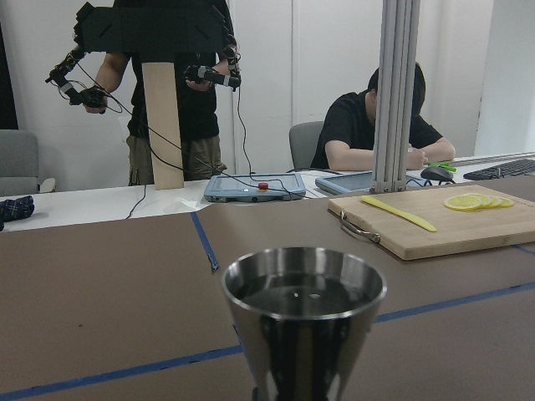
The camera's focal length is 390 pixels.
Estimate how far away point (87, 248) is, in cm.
55.5
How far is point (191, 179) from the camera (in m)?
1.648
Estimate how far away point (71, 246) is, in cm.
55.9
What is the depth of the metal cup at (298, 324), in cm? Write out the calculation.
True size ≈ 6.4 cm
Edges: (235, 324), (370, 324)
Size in pixels = 370 - 235 = 135 px
Distance = focal length · true size / size in pixels = 390 · 6.4 / 135 = 18.5 cm
